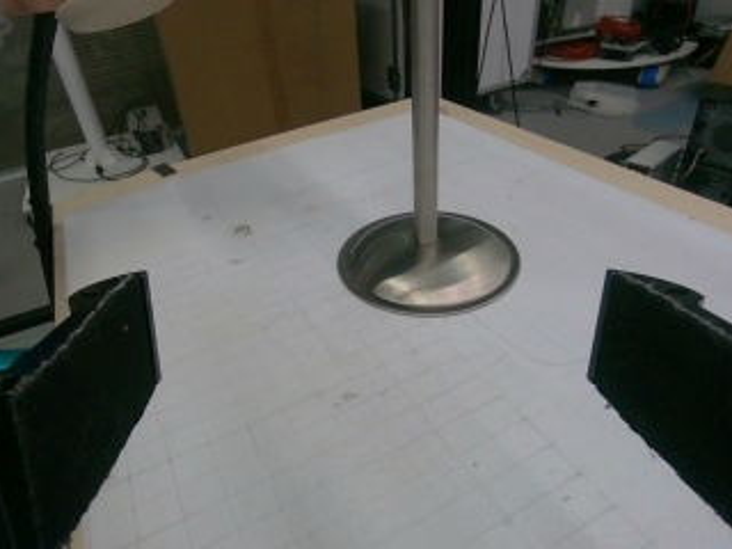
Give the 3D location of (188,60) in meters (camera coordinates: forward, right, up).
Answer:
(1.683, -0.621, 0.750)

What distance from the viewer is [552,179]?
1.708ft

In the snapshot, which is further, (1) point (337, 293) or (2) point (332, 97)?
(2) point (332, 97)

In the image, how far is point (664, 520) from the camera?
0.240 meters

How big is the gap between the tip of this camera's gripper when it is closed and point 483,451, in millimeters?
194

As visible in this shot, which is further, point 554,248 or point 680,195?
point 680,195

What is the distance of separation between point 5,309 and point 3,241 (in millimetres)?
547

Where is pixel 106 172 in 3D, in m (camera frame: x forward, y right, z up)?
(2.230, -1.222, 0.480)

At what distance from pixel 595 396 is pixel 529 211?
0.216 metres

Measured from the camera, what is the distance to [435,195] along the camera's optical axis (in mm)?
389

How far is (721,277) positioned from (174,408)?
39.1 cm

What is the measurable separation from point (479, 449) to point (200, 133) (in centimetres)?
181.7

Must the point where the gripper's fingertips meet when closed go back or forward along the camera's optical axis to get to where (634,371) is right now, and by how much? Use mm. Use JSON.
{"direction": "back", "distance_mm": 28}

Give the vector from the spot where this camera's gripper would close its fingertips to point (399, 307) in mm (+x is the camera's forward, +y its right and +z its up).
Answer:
(256, 25, -18)

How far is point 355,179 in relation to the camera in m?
0.551

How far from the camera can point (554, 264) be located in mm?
405

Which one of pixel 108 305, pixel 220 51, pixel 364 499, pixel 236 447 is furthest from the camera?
pixel 220 51

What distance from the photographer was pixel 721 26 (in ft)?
10.371

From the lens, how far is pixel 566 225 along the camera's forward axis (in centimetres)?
44.8

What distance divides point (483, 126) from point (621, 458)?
0.483 m

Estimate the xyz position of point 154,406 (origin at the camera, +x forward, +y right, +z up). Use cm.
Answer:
(30.7, -13.6, -8.4)

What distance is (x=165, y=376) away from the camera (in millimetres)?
327

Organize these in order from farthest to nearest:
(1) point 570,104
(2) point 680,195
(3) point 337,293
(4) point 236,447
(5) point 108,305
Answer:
1. (1) point 570,104
2. (2) point 680,195
3. (3) point 337,293
4. (4) point 236,447
5. (5) point 108,305

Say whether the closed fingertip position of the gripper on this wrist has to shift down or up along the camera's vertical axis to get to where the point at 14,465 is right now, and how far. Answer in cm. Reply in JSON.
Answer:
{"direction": "down", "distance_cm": 1.6}

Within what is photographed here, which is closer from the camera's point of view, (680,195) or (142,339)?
(142,339)

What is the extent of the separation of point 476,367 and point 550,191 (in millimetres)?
252

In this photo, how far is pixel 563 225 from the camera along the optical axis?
17.66 inches
